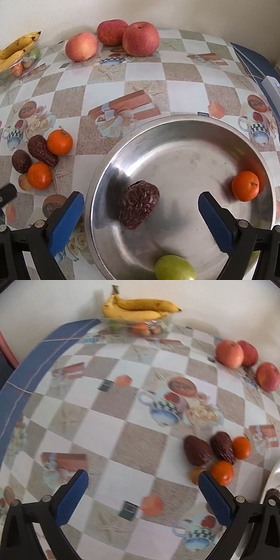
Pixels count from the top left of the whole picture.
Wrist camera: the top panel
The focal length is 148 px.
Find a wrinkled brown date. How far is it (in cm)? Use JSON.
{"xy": [139, 204], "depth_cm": 13.1}
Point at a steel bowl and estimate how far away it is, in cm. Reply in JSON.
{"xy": [176, 122], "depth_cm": 15.8}
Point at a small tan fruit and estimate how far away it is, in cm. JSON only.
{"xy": [24, 182], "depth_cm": 14.7}
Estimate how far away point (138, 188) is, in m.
0.135
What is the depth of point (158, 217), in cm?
15.2
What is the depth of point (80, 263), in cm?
13.1
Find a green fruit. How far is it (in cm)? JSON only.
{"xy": [175, 273], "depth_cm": 10.0}
